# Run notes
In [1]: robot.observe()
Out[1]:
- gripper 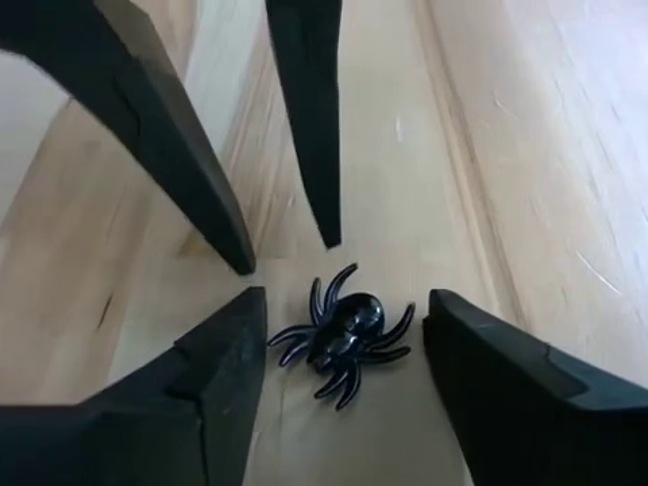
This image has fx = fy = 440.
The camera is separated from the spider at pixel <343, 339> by 9.4 centimeters.
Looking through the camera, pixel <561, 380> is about 6.5 centimeters away.
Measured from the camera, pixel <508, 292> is 10.3 centimeters away.
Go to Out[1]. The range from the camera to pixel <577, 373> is 6.9 centimeters.
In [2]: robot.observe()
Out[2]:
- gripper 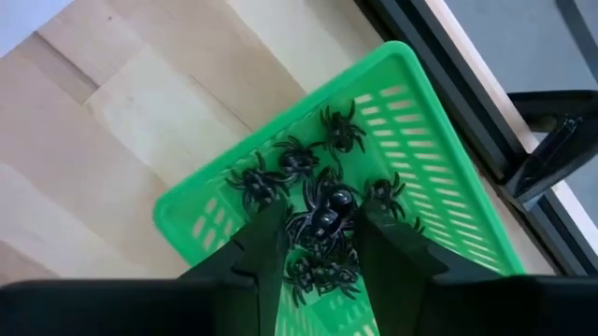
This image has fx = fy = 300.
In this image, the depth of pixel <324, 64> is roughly 16.6 centimeters.
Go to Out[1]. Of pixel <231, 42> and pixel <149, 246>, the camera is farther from pixel <231, 42>.
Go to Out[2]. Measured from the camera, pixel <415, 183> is 16.6 centimeters away.
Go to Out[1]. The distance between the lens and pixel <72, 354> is 9.3 centimeters.
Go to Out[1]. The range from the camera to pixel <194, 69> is 14.5 centimeters.
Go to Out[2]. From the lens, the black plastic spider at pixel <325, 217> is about 17.0 centimeters away.
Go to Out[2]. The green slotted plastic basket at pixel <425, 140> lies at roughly 13.4 centimeters from the camera.
